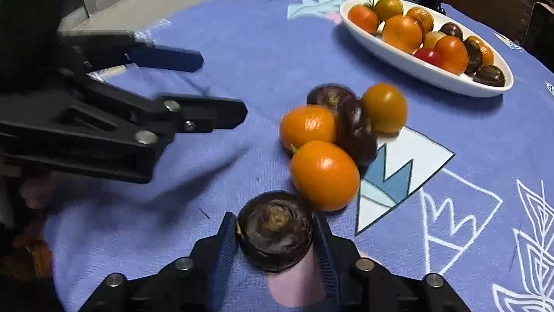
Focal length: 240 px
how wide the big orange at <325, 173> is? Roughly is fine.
Roughly 4cm.
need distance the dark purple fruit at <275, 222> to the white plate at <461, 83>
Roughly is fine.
The distance is about 20cm.
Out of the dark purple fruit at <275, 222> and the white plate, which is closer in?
The dark purple fruit is nearer the lens.
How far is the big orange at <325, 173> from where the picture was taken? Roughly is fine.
Approximately 12cm.
